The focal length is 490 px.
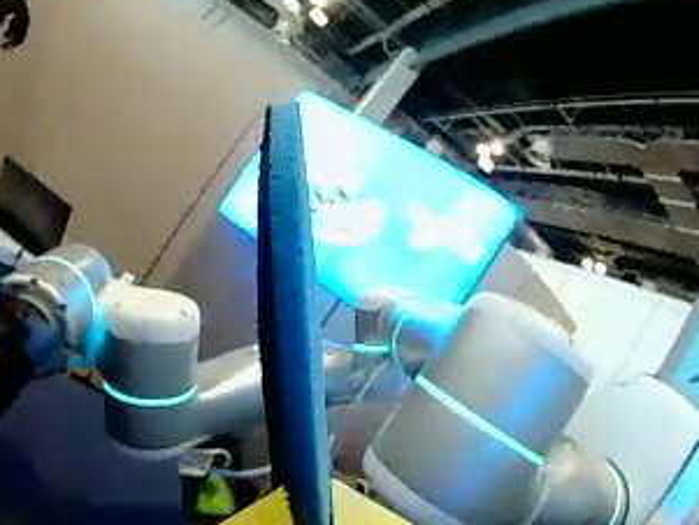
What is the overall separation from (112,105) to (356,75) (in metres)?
5.524

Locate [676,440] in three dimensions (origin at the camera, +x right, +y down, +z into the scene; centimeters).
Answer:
(35.1, 18.0, 41.1)

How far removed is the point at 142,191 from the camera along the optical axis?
2.135 m

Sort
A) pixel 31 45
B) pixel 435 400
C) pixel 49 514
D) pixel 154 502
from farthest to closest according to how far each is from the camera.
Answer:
pixel 31 45 → pixel 154 502 → pixel 49 514 → pixel 435 400

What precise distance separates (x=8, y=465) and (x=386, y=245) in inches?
57.25

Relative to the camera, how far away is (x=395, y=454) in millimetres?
332

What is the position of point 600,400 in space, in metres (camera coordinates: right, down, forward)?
(0.310, 0.164, 0.530)

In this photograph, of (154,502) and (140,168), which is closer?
(154,502)

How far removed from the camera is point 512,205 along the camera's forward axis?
171.1cm

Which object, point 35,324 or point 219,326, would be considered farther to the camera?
point 219,326

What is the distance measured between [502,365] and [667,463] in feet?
0.937

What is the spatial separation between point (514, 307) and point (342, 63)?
7.276m

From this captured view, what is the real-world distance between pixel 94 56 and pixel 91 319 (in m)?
2.178

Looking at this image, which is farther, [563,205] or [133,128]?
[563,205]

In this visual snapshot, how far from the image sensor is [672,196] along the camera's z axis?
199.58 inches

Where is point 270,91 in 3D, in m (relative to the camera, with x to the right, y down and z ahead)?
(-0.366, -0.815, 2.220)

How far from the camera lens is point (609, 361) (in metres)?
2.650

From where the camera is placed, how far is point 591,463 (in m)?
0.402

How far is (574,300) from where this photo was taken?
3.219 m

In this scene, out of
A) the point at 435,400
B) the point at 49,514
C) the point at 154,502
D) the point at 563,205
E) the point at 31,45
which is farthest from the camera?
the point at 563,205

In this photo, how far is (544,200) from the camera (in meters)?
6.484

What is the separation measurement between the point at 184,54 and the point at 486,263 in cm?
167.6

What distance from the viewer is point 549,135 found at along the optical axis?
230.32 inches
